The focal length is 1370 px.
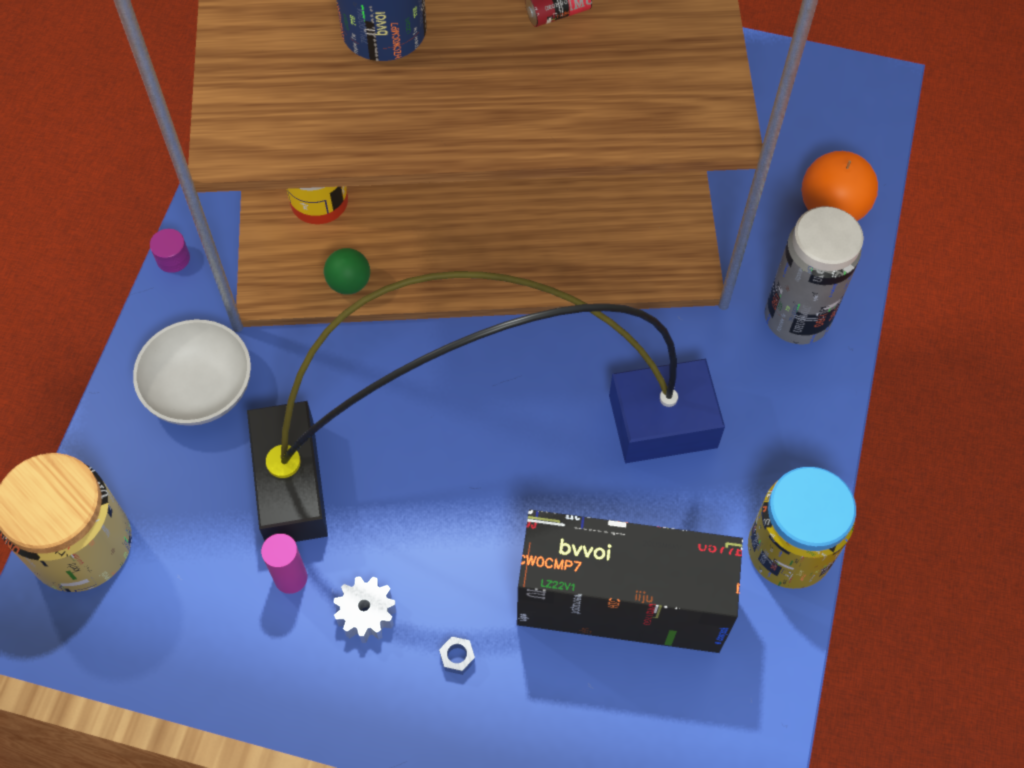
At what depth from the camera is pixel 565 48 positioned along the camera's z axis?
1.128 m

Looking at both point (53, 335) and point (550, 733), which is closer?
point (550, 733)

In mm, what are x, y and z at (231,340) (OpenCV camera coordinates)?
(-254, -39, 1236)

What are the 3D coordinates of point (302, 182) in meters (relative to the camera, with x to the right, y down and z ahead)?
(-0.164, -0.158, 1.071)

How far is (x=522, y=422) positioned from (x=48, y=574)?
42.0 cm

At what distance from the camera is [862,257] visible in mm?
1307

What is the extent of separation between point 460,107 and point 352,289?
0.741ft

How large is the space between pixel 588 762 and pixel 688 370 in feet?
1.129

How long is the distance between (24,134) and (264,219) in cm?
124.9

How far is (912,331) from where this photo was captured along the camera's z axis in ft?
7.209

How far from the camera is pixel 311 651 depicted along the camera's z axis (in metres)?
1.130

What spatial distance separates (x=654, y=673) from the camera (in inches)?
44.21

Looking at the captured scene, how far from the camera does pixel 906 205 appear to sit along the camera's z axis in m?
2.308

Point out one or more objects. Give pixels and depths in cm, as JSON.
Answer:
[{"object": "box", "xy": [629, 581], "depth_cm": 105.3}]

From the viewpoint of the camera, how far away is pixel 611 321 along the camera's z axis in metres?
1.144

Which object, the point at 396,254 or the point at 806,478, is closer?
the point at 806,478

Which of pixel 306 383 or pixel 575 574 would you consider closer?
pixel 575 574

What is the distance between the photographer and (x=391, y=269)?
1.283 m
